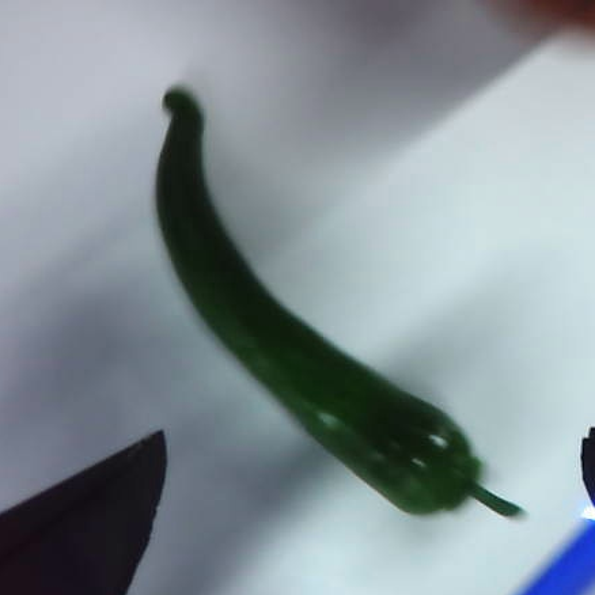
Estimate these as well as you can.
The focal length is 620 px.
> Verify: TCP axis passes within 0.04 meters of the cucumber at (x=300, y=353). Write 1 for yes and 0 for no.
1
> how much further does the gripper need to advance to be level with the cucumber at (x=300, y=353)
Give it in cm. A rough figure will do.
Close to 6 centimeters.
